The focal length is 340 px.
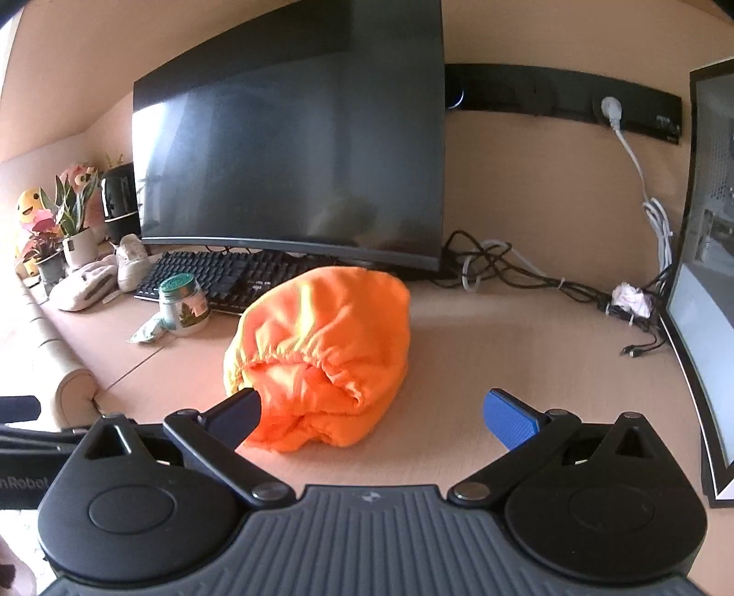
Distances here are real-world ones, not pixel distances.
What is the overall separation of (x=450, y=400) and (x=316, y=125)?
1.259ft

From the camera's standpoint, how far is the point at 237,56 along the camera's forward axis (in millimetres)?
402

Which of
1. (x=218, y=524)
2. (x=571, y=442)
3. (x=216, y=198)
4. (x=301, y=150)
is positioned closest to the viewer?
(x=218, y=524)

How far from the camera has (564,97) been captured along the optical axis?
0.383 m

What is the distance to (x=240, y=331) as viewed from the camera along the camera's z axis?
0.338 meters

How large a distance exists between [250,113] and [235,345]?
1.181 feet

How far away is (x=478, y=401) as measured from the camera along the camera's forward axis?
34.1 centimetres

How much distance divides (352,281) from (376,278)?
34 mm

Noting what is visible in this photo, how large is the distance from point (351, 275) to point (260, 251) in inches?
10.95

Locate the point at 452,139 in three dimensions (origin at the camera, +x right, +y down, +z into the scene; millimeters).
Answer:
(131, -288, 505)

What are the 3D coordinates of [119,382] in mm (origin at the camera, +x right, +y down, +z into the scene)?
(-362, 98, 382)

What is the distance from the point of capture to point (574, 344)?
0.406 meters

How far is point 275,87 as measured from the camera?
40.4 cm

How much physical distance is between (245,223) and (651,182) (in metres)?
0.678

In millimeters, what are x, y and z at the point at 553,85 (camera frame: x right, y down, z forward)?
(274, -347, 380)

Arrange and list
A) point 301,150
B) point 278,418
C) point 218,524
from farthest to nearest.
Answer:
point 301,150 > point 278,418 > point 218,524

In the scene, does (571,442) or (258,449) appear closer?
(571,442)

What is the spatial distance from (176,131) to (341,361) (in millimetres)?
568

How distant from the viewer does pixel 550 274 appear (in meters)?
0.538

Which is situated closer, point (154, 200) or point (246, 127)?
point (246, 127)

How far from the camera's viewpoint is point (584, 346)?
1.311 ft

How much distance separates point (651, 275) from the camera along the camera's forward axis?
448 millimetres

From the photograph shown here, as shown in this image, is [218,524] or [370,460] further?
[370,460]
